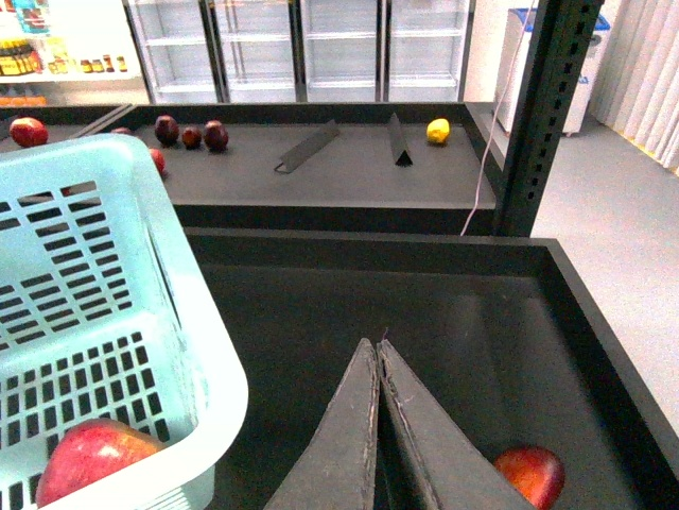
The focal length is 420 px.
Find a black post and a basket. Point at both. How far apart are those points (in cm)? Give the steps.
Black post: at (564, 26), depth ≈ 56.1 cm
Basket: at (114, 334), depth ≈ 42.3 cm
Difference in the image plane ≈ 65.7 cm
Depth difference = 56.1 - 42.3 = 13.8 cm
Straight-line distance = √(difference in the image plane² + depth difference²) = √(65.7² + 13.8²) = 67.1 cm
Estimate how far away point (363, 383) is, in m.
0.081
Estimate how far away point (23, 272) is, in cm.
35.3
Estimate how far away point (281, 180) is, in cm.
112.1
